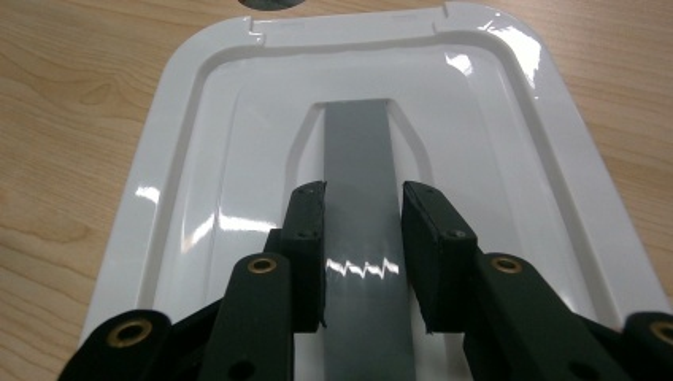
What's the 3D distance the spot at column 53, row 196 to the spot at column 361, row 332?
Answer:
139 mm
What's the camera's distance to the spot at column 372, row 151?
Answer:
115 mm
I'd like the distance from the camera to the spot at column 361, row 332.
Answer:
83 mm
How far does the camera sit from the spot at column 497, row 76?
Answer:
153 mm
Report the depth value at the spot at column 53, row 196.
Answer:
141 mm
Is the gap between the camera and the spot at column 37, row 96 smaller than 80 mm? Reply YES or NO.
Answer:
NO
